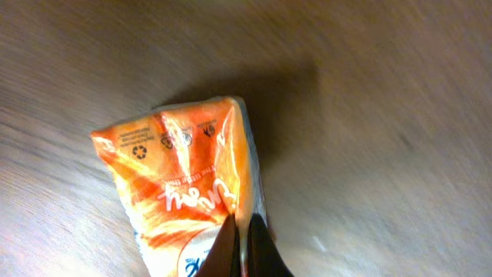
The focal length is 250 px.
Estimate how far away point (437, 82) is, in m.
0.078
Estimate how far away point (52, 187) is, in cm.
13.7
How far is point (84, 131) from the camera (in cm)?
12.0
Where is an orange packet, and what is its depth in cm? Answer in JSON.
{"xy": [177, 153], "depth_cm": 8.6}
